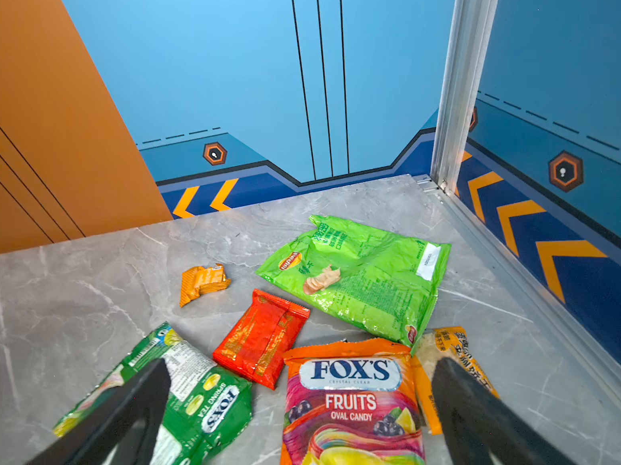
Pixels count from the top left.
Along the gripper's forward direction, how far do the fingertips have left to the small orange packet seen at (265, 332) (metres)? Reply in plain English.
The gripper's remaining advance to be level with the small orange packet seen at (265, 332) is 0.174 metres.
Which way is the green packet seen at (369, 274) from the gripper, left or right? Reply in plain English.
Compared with the jaws, the green packet seen at (369, 274) is off to the right.
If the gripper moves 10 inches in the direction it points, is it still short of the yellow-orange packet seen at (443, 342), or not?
Nope.
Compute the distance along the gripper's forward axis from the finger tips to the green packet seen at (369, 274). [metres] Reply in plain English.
For the fingertips to be even with the green packet seen at (369, 274), the arm must advance 0.226 metres.
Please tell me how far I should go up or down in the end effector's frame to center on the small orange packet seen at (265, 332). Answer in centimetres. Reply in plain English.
The up/down move of the end effector in its own frame that lines it up with the small orange packet seen at (265, 332) is 17.8 centimetres down.
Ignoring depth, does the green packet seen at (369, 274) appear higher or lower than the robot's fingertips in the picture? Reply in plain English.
In the picture, the green packet seen at (369, 274) appears higher than the robot's fingertips.
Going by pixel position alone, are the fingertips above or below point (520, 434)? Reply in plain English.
In the 2D image, the fingertips are above point (520, 434).
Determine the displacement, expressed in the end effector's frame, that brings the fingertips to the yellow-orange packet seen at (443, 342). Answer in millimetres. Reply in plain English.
The TCP reaches the yellow-orange packet seen at (443, 342) after a tool-frame translation of 157 millimetres to the right, 154 millimetres down and 139 millimetres forward.
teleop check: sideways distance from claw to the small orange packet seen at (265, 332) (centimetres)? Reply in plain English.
Relative to the jaws, the side-to-side position of the small orange packet seen at (265, 332) is 3.9 centimetres to the left.
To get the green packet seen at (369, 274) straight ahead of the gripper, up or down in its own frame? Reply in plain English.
To aim directly at the green packet seen at (369, 274), the end effector must shift, in its own frame, down.
